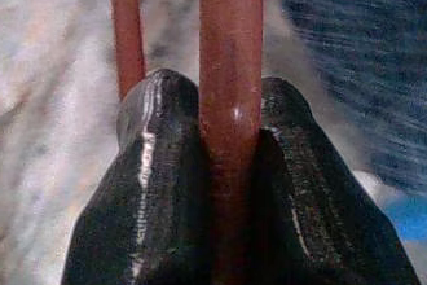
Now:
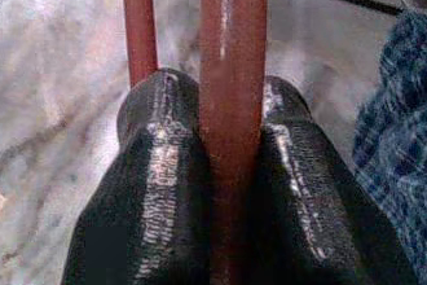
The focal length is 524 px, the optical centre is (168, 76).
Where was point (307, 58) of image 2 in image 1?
out of view
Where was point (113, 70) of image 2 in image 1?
[55, 43]
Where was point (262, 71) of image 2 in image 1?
on the gripper
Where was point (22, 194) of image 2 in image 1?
out of view
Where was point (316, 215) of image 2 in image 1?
on the gripper
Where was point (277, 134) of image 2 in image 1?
on the gripper
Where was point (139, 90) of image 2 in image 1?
on the gripper
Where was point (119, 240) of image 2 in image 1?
on the gripper
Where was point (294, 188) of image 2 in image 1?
on the gripper
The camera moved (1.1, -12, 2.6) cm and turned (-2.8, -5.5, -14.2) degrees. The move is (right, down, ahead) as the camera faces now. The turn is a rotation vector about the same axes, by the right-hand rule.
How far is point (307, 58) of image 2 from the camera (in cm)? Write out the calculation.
Match in image 1: out of view, so can't triangulate
Depth by eye ≈ 88.5 cm
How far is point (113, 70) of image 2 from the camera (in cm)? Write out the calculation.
Match in image 1: (55, 43)
Lens distortion: small
Corrected for the turn = (55, 43) rotated by (2.8, 5.5, 14.2) degrees = (120, -2)
Disparity in y = -2 - 70 = -72 px
Pixels from centre = -2 - 76 = -78 px
Depth = (focal length * move down - pixels from centre * move ahead) / disparity = (524 * (-12) - (-78) * 2.6) / (-72) = (-6288 - (-202.8)) / (-72) = -6085.2 / (-72) = 84.5 cm
